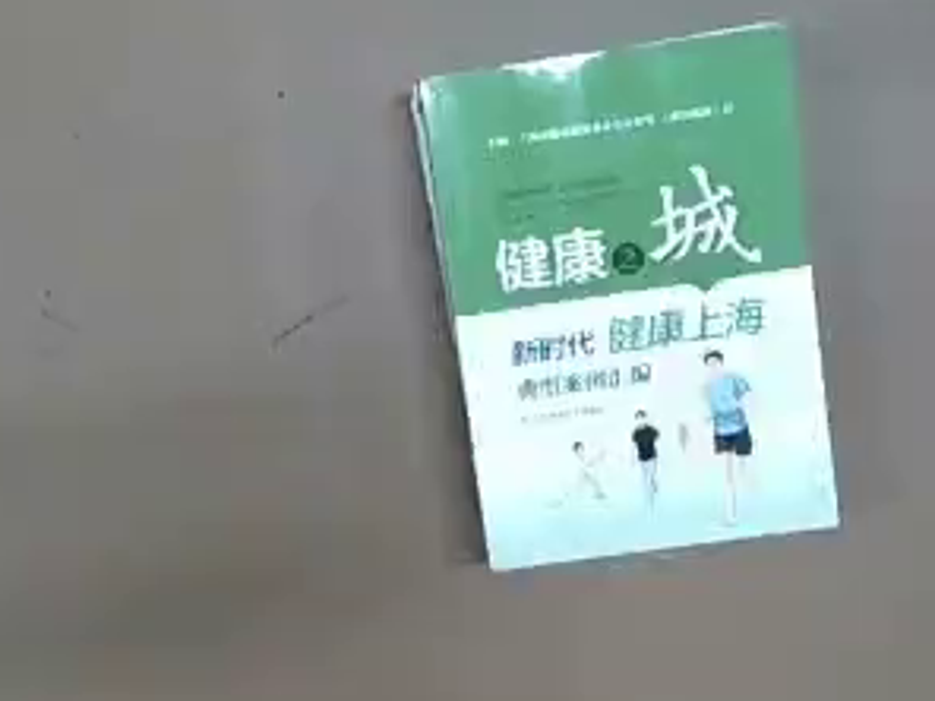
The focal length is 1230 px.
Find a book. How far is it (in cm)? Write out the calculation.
Pixel: (617, 187)
Edge pixels: (598, 54), (669, 548)
Size in pixels = sqrt((669 - 598)**2 + (548 - 54)**2) = 499 px
True size ~ 23.9 cm
Distance from the camera = focal length * true size / size in pixels = 1230 * 23.9 / 499 = 58.9 cm
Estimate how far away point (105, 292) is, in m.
0.62
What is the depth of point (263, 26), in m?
0.60
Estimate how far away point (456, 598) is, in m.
0.65
